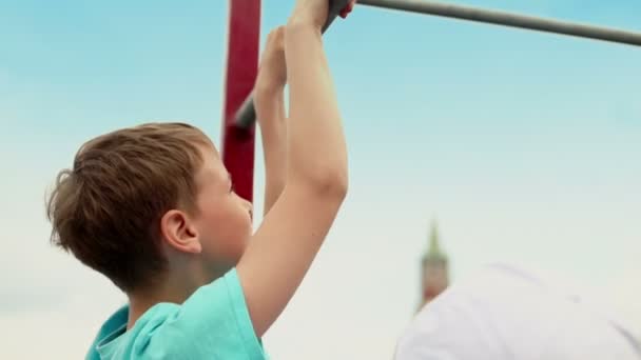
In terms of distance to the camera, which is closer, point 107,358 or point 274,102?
point 107,358

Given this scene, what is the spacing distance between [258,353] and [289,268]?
7 centimetres

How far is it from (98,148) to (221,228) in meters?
0.14

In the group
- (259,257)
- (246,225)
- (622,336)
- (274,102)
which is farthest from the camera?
(274,102)

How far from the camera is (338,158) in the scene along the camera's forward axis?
69 cm

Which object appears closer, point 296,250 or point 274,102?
point 296,250

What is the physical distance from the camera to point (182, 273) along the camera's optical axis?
2.47 ft

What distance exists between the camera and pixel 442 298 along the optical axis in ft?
1.40

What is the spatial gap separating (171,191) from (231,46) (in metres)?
0.31

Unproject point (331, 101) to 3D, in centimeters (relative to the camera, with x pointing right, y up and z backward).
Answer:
(1, 7, -72)

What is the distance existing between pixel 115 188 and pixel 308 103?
0.62 feet

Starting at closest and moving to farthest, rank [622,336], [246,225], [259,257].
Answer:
[622,336] < [259,257] < [246,225]

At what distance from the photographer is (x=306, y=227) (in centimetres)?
67

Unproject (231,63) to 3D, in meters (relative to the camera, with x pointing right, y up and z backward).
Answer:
(-0.10, 0.14, -1.02)

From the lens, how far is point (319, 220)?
0.67 metres

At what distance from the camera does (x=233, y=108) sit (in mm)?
1006

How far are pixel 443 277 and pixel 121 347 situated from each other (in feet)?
0.91

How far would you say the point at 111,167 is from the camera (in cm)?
77

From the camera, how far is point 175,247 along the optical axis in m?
0.75

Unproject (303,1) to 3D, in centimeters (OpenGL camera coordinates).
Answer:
(-2, 16, -78)

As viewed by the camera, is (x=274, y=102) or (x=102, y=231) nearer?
(x=102, y=231)

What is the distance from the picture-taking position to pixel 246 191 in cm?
97
